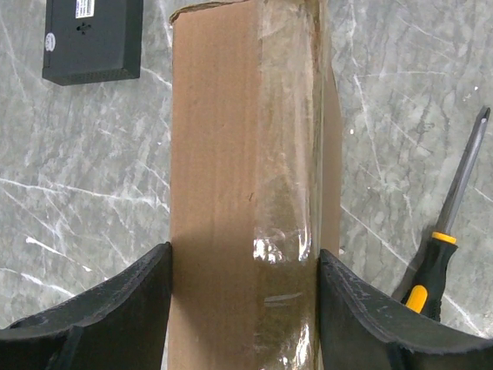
Query: find the forward offset of the white label @ (x=49, y=35) from the fingertips along the gripper's axis
Answer in cm.
Result: Approximately 29.3cm.
Query: what sideways move puts the gripper in line with the white label @ (x=49, y=35) (cm)?
Result: 21.2cm left.
Query: Tell me whether the jaws would still fall short of the yellow-and-black screwdriver @ (x=423, y=298) once pushed 2cm along their axis. (yes/no)
Result: Yes.
Query: Operator question: is the yellow-and-black screwdriver @ (x=423, y=298) on the right of the gripper? (yes/no)
Result: Yes.
